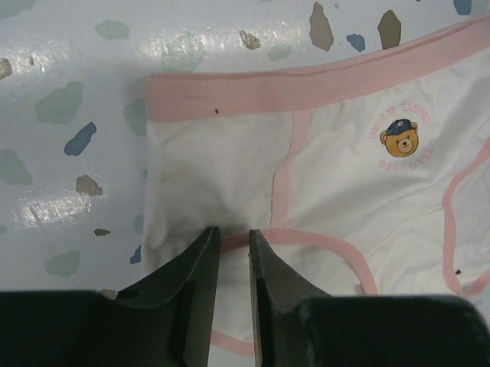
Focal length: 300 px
Q: Is pulling the pink waistband at pixel (178, 97) to the right in the photo a way to move it away from the underwear at pixel (354, 160)?
A: No.
Q: Someone behind the camera has a finger on the underwear at pixel (354, 160). Should I tell them to slide it left or right to reach the pink waistband at pixel (178, 97)?
A: Left.
Q: Ranked by vertical place in the image, with rank 1 nearest the top edge, which of the pink waistband at pixel (178, 97) or the underwear at pixel (354, 160) has the higher-numbered rank?
A: The underwear.
